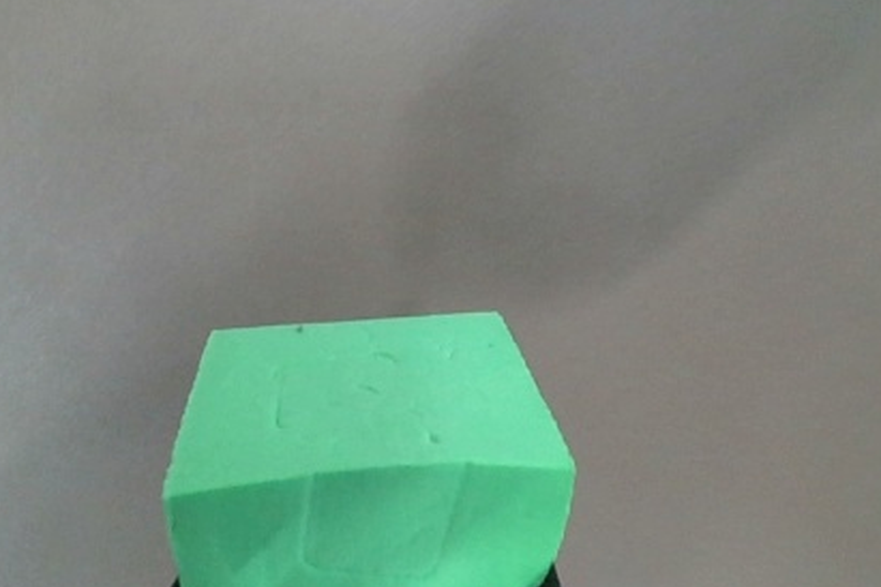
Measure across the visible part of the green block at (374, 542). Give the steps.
True size ≈ 5.8 cm
Endpoints: (177, 567), (564, 519)
Size in the image = sqrt((564 - 177)^2 + (567 - 519)^2) = 390 px
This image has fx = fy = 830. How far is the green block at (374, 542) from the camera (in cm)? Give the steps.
Distance = focal length * true size / size in the image = 830 * 5.8 / 390 = 12.3 cm
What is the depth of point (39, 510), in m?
0.273
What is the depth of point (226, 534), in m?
0.120
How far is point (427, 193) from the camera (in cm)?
25.0
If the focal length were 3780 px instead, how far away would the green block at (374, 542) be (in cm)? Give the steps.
Distance = focal length * true size / size in the image = 3780 * 5.8 / 390 = 56.2 cm
